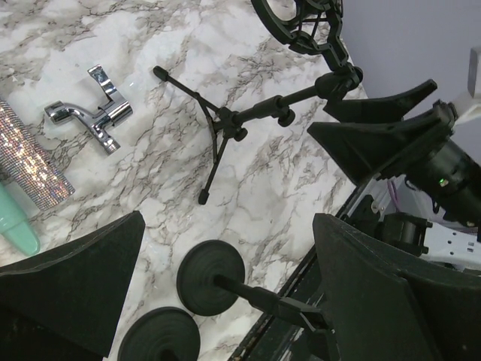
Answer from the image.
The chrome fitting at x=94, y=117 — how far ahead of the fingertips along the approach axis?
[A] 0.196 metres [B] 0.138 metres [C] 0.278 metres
[A]
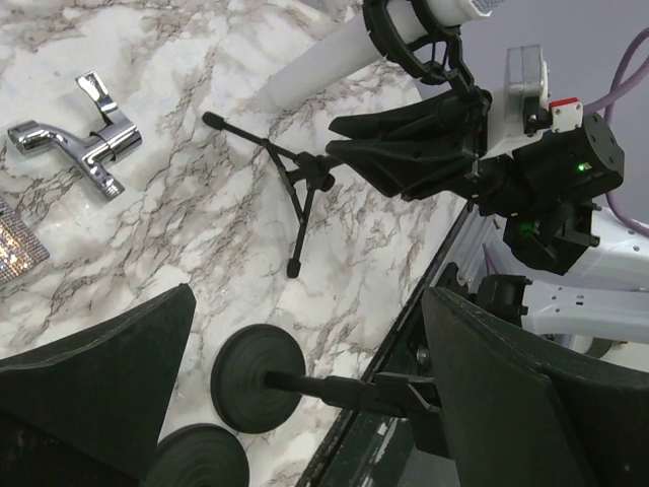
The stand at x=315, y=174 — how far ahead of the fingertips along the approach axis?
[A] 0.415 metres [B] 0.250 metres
[B]
